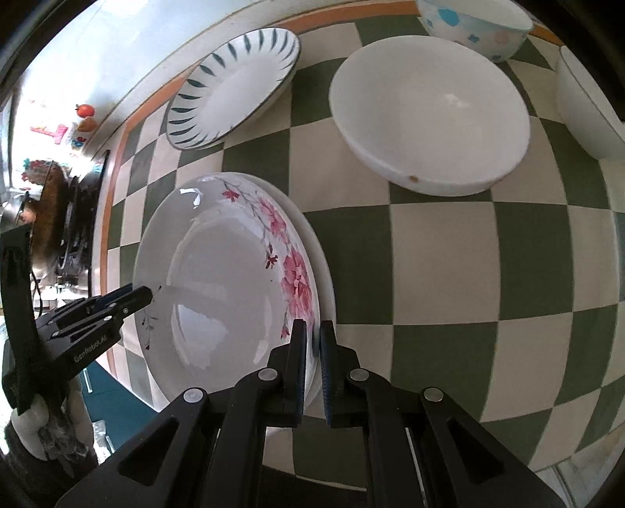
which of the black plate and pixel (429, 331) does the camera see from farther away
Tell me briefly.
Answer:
I don't see the black plate anywhere in the frame.
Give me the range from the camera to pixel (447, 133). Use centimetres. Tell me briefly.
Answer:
11.8 cm from the camera.
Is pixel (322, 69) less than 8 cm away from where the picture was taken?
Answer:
No.
